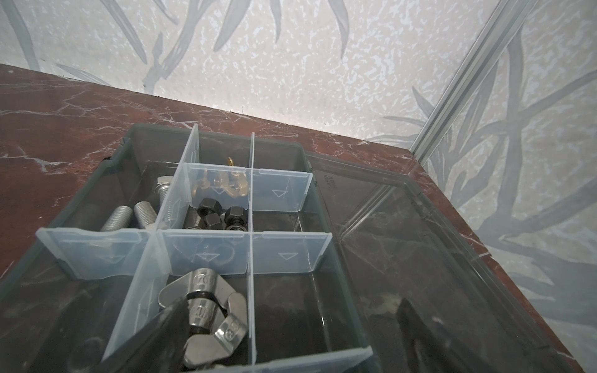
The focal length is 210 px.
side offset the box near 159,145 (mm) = 161 to the left
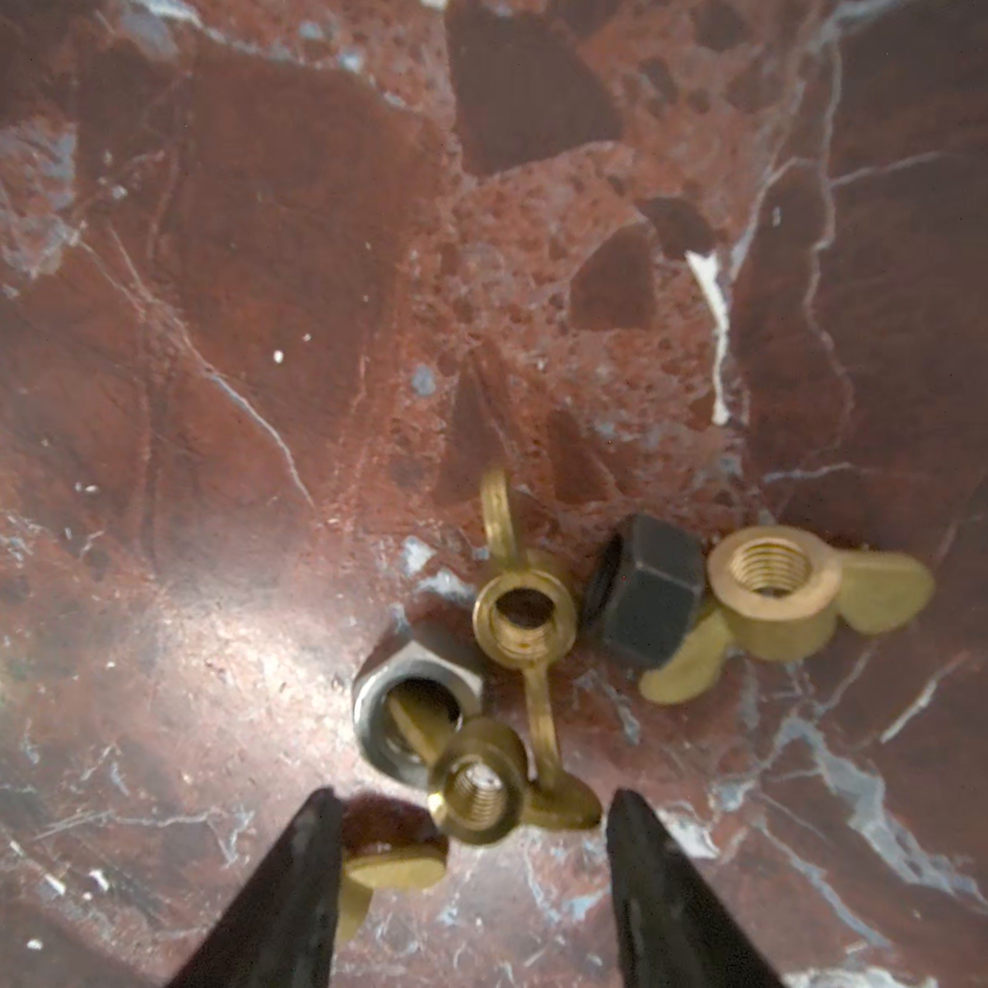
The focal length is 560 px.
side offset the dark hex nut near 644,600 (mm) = 25 to the right
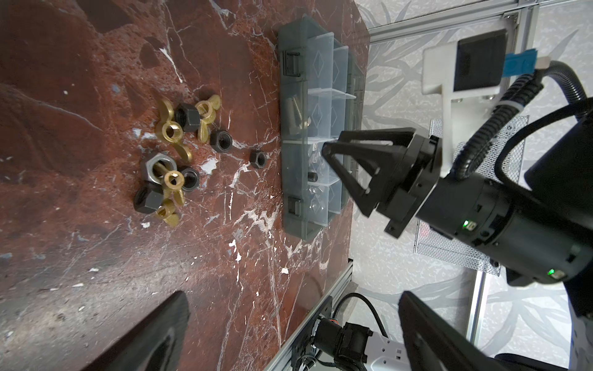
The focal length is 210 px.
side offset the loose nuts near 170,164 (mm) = 106 to the left
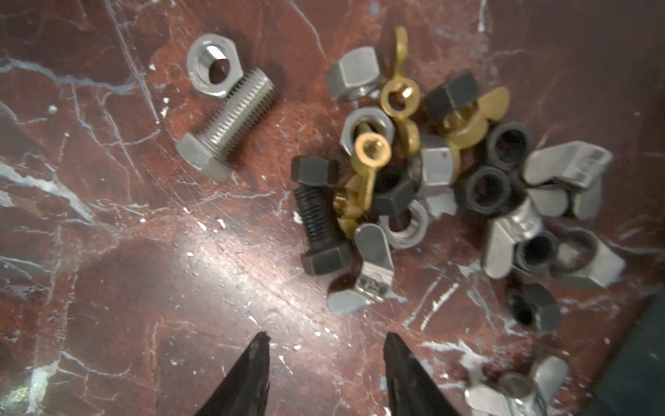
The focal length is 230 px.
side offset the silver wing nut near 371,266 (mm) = 21 to the right
